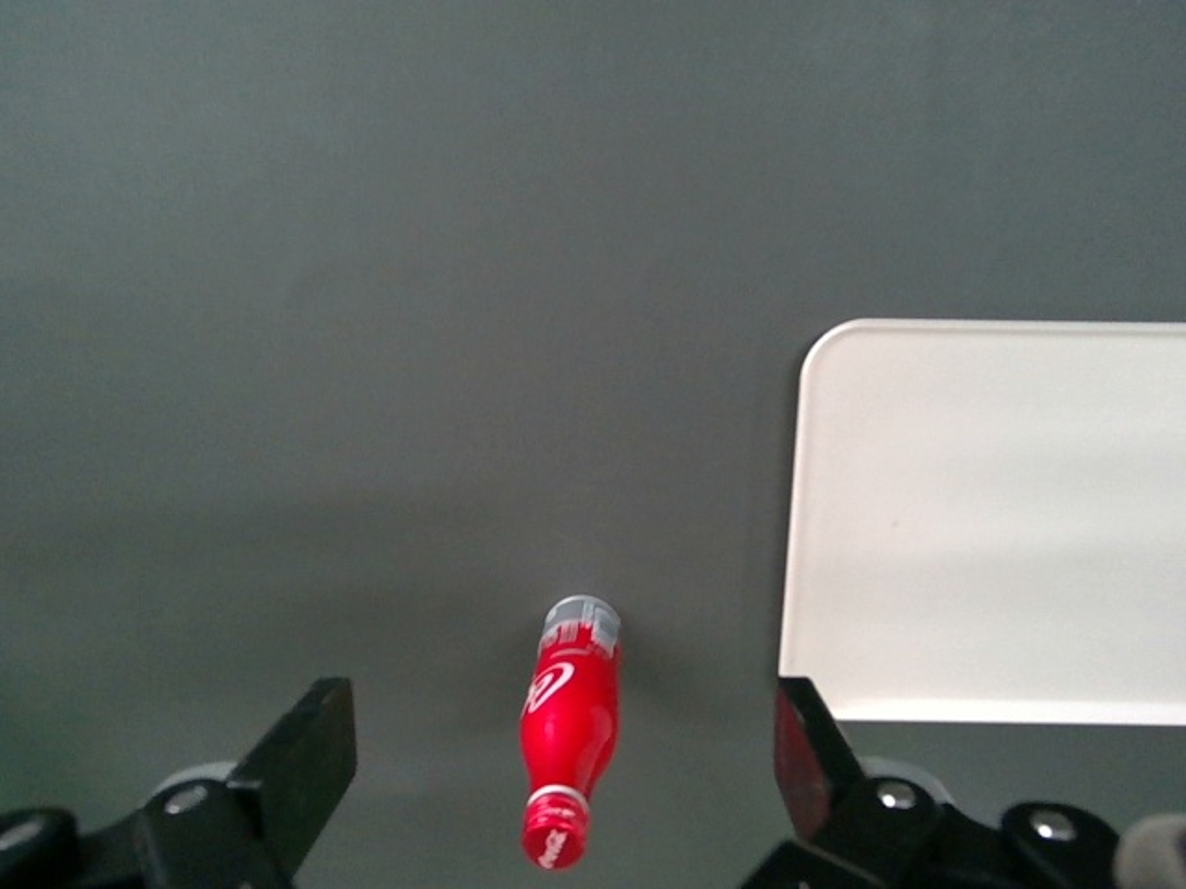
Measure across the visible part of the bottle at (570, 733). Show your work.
True size: about 5.2 cm
Opposite edges: (520, 731), (615, 735)
Apparent size = sqrt((615 - 520)^2 + (735 - 731)^2) = 95 px
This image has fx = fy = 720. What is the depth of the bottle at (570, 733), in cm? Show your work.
Distance = focal length * true size / apparent size = 720 * 5.2 / 95 = 39.4 cm
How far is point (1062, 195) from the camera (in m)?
0.415
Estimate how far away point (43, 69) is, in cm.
41.1
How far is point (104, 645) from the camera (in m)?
0.506
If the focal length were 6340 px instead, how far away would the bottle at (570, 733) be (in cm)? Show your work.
Distance = focal length * true size / apparent size = 6340 * 5.2 / 95 = 347.0 cm
